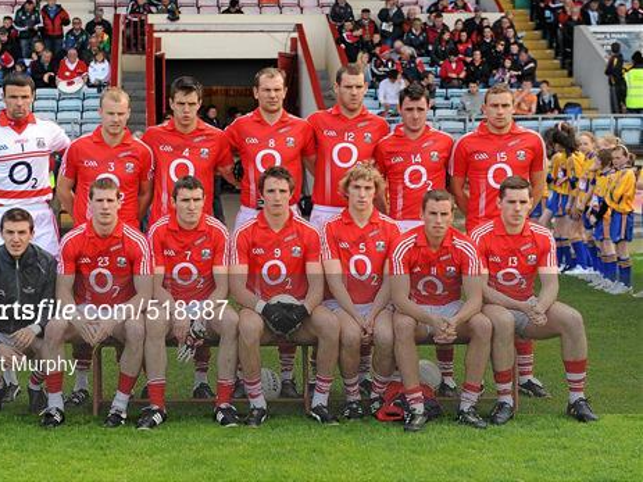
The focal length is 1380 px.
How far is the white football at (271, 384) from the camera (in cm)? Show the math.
Edges: (266, 367), (271, 400)
Real size ≈ 21.2 cm
Apparent size = √((271 − 266)² + (400 − 367)²) = 33 px
Depth = focal length × real size ÷ apparent size = 1380 × 21.2 ÷ 33 = 886.5 cm
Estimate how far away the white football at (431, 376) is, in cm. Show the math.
Edges: (430, 360), (430, 388)
Real size ≈ 17.9 cm
Apparent size = 388 − 360 = 28 px
Depth = focal length × real size ÷ apparent size = 1380 × 17.9 ÷ 28 = 882.2 cm
